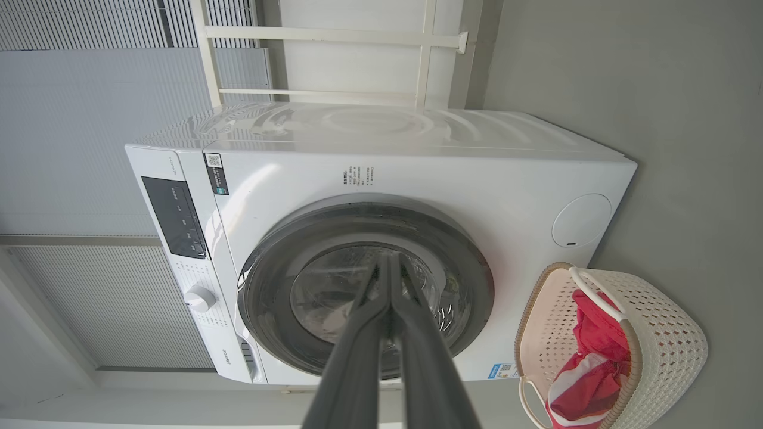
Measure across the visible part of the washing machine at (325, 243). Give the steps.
Physical span ≈ 75.1 cm
Edges: (163, 243), (598, 243)
Span in pixels = 598 - 163 = 435 px
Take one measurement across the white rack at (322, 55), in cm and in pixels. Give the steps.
Physical span ≈ 74.1 cm
Edges: (201, 55), (430, 55)
Span in pixels = 430 - 201 = 229 px
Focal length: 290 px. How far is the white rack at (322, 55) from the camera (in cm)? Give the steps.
Depth = focal length · physical span / span in pixels = 290 · 74.1 / 229 = 93.8 cm
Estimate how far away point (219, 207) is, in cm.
44.1
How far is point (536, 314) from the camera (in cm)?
53.9
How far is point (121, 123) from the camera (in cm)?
103.8
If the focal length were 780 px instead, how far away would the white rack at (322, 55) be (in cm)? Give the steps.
Depth = focal length · physical span / span in pixels = 780 · 74.1 / 229 = 252.4 cm
